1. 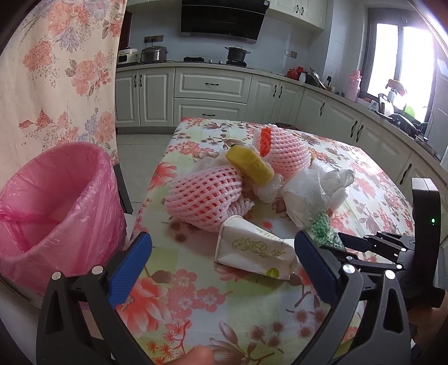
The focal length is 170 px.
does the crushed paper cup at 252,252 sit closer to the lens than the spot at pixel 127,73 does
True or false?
true
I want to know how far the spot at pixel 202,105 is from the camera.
158.1 centimeters from the camera.
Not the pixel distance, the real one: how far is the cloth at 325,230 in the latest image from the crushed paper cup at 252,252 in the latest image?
My estimate is 10.8 centimeters.
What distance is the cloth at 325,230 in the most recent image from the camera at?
It's about 19.6 centimeters away.
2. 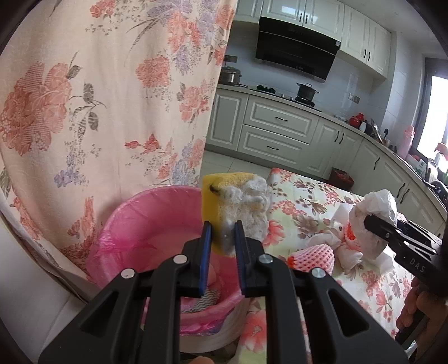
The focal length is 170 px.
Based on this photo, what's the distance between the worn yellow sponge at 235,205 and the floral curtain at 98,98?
The distance is about 24.2 centimeters.
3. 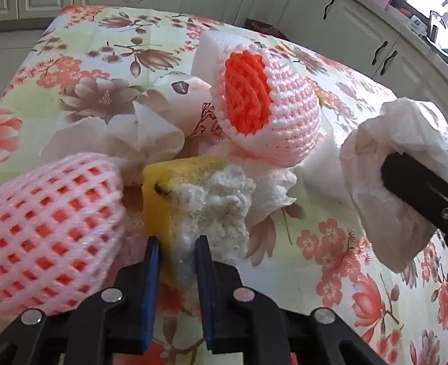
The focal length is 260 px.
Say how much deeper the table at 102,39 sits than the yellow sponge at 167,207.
Estimated 15.6 centimeters.
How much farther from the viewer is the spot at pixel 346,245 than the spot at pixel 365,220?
It's 10.5 centimeters deeper.
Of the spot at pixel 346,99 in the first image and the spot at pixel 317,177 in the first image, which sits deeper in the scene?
That's the spot at pixel 346,99 in the first image.
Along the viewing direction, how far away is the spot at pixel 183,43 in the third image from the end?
It's 150.7 centimeters away.
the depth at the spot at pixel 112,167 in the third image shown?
That's 11.3 centimeters.
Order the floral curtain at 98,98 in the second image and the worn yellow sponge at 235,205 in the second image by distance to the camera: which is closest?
The worn yellow sponge is nearer the lens.
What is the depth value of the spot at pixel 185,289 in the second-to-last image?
Somewhere near 6.5 centimeters.
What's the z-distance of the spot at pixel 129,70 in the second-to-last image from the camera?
21.1 centimeters, roughly.
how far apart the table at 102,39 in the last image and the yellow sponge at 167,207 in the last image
Around 27.2 centimeters.
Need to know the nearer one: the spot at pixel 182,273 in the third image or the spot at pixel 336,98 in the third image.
The spot at pixel 182,273 in the third image, by the look of it.
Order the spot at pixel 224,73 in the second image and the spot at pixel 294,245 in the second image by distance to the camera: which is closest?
The spot at pixel 294,245 in the second image is nearer the lens.
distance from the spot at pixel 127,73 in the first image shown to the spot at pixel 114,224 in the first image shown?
177.1 centimeters
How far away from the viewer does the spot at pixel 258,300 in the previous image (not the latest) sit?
Roughly 23.2 centimeters from the viewpoint.
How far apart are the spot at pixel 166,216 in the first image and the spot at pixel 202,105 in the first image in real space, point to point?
Looks like 159.3 centimeters.
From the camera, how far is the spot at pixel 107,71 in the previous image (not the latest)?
I'd estimate 17.0 centimeters.
